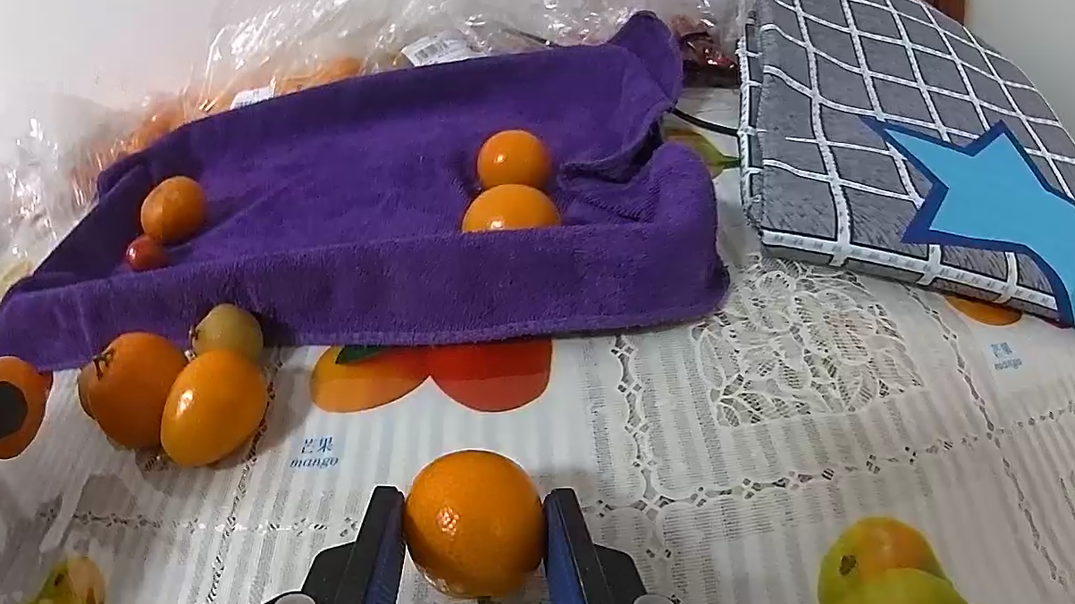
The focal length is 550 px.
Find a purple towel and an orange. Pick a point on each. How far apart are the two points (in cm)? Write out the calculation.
Purple towel: pixel (340, 189), depth ≈ 27.7 cm
Orange: pixel (470, 512), depth ≈ 10.5 cm
Difference in the image plane ≈ 14.0 cm
Depth difference = 27.7 - 10.5 = 17.2 cm
Total distance = sqrt(difference in the image plane^2 + depth difference^2) = sqrt(14.0^2 + 17.2^2) = 22.2 cm
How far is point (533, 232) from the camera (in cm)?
16.2
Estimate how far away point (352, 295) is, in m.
0.18
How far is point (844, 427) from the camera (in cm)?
13.4
